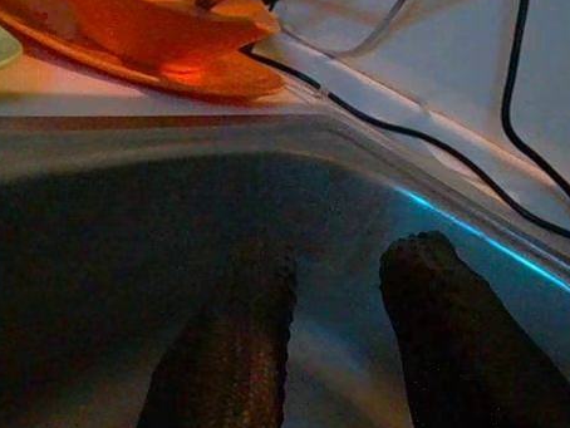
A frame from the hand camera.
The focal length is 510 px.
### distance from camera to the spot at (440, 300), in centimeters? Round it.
8 cm.

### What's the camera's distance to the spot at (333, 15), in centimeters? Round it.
49 cm.

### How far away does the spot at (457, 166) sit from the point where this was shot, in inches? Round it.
17 in.

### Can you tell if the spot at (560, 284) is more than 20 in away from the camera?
No.

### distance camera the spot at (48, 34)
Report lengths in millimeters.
330 mm.

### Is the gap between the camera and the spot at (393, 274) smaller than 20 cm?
Yes.

